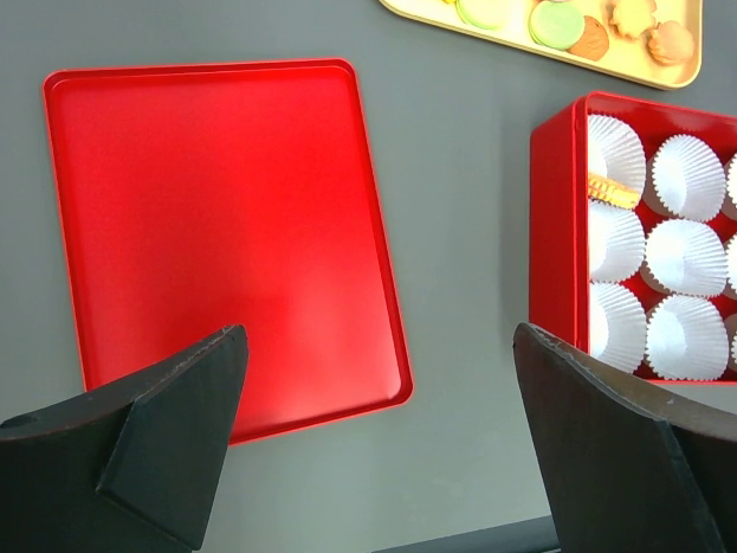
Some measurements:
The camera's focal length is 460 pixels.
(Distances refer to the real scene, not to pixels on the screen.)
distance between pixel 260,55 and pixel 393,51 = 10 centimetres
distance between pixel 239,426 and the red lid near 218,229 = 13 centimetres
distance between pixel 706,30 and pixel 304,59 = 38 centimetres
